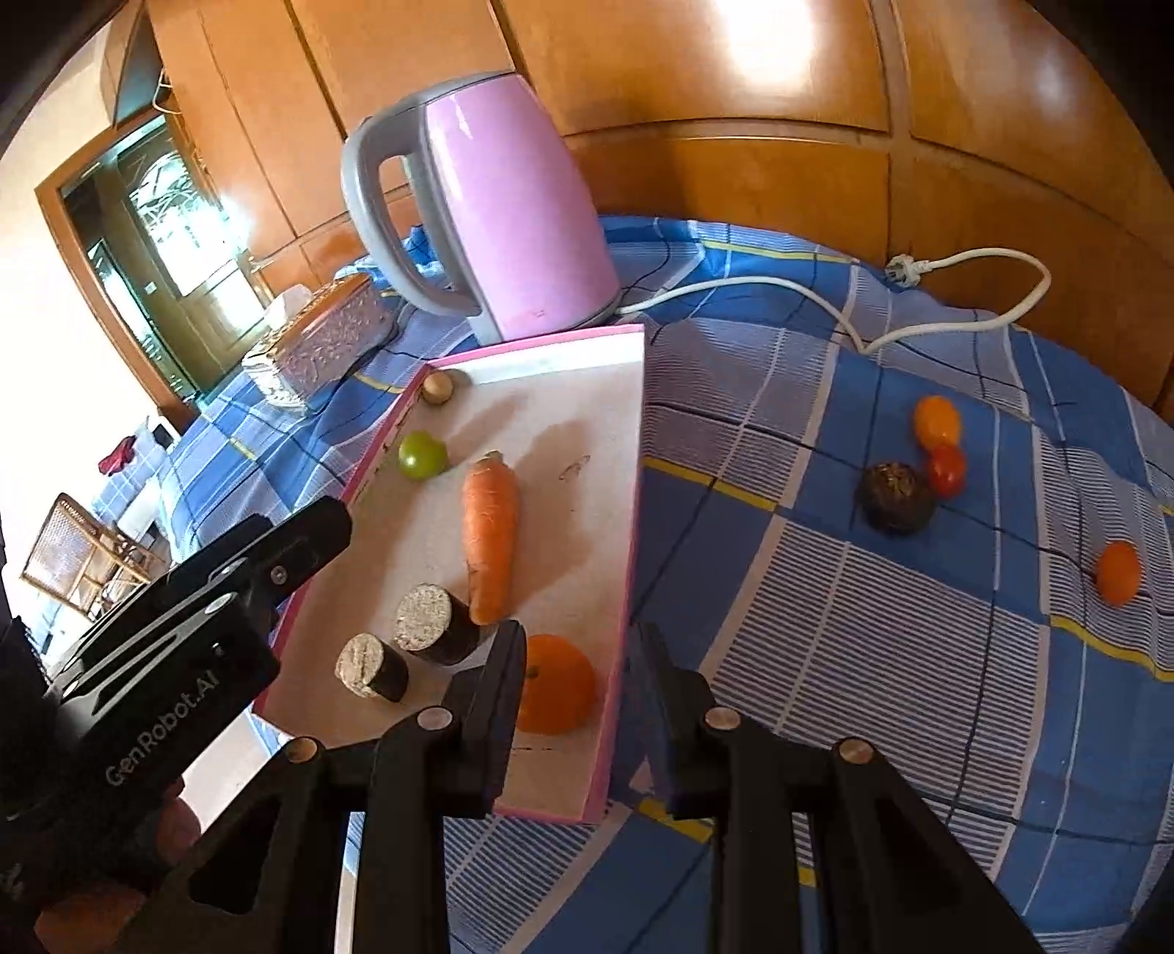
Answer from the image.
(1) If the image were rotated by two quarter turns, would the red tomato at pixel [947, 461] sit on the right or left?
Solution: left
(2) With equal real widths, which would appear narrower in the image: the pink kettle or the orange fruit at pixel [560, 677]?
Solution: the pink kettle
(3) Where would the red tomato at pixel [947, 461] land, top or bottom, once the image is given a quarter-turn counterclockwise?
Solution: top
